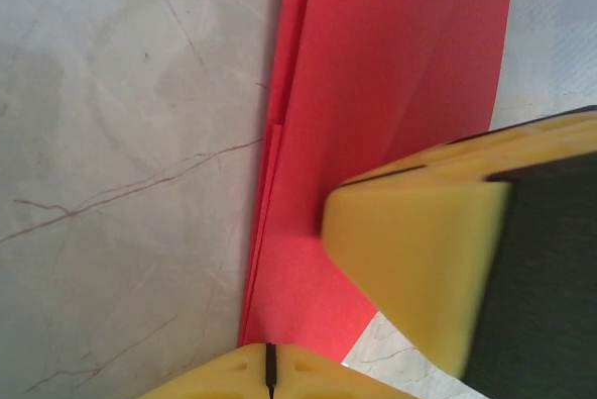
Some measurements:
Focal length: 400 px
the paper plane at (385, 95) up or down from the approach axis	up
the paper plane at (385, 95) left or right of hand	right
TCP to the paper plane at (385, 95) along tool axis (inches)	1.5
